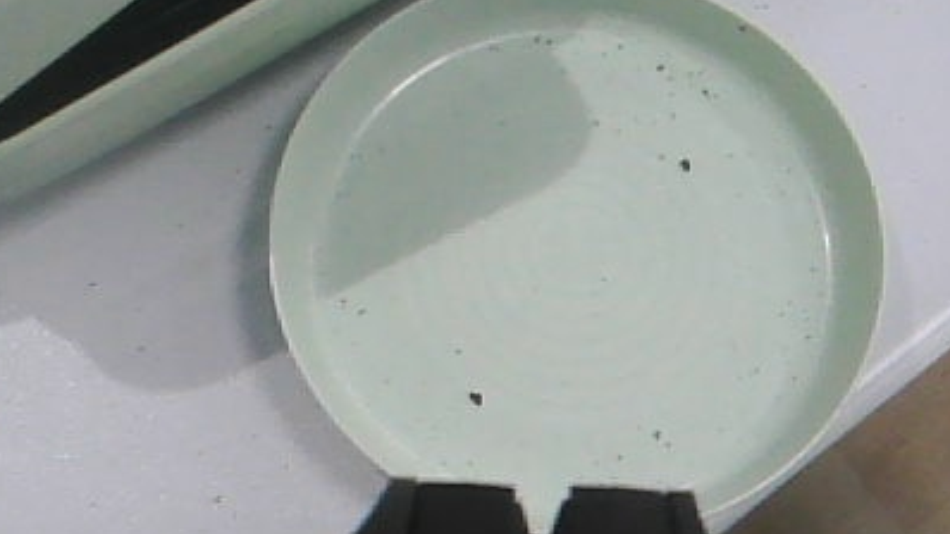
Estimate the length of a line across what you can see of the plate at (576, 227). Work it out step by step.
Actual span ~ 18.3 cm
Opposite edges: (270, 252), (881, 252)
Apparent span = 881 - 270 = 611 px
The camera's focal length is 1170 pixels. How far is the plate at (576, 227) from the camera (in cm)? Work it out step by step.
Distance from the camera = focal length * actual span / apparent span = 1170 * 18.3 / 611 = 35.0 cm
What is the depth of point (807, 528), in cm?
114.9
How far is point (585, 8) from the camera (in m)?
0.387
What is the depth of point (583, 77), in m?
0.385
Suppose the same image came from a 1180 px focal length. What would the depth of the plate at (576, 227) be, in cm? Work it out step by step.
Distance from the camera = focal length * actual span / apparent span = 1180 * 18.3 / 611 = 35.3 cm
